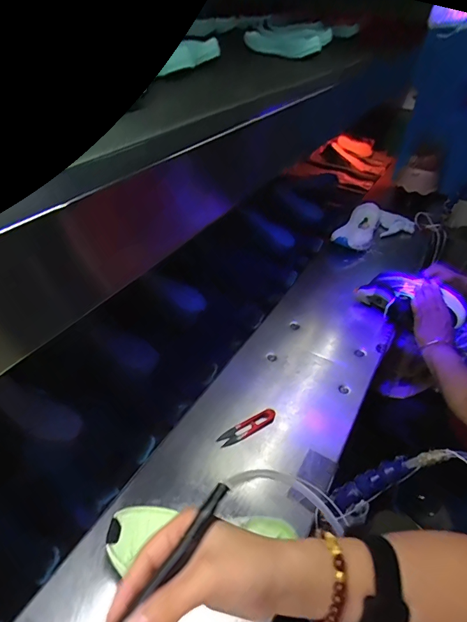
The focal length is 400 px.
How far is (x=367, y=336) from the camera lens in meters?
0.849

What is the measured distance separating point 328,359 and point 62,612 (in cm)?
55.0

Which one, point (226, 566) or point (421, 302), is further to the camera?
point (421, 302)

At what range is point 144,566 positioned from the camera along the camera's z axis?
9.84 inches

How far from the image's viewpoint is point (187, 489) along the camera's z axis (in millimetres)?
552

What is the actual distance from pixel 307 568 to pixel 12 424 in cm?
53.0

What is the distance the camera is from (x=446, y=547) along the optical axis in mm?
300

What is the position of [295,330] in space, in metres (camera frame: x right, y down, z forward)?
(0.129, 0.041, 0.837)

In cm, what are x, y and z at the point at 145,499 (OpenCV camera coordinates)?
(-12.0, 25.8, 54.4)

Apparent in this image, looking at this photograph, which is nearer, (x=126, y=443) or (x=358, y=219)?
(x=126, y=443)

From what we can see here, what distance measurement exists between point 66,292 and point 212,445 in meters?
0.380

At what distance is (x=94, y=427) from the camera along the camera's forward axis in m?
0.645

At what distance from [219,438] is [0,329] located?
14.92 inches

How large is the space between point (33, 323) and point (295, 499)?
486 mm

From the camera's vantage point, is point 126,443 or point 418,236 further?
point 418,236

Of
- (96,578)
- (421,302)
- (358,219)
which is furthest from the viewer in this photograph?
(358,219)

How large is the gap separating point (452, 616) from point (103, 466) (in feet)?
1.612

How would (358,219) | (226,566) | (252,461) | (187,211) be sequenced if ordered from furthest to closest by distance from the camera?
(358,219) → (187,211) → (252,461) → (226,566)

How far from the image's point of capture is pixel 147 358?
2.491 feet

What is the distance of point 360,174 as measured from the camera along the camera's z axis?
1.718 meters

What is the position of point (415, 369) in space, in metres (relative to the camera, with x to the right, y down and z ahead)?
(0.399, 0.130, 0.876)

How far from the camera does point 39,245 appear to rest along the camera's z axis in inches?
26.72

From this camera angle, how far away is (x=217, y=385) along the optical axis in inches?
27.29
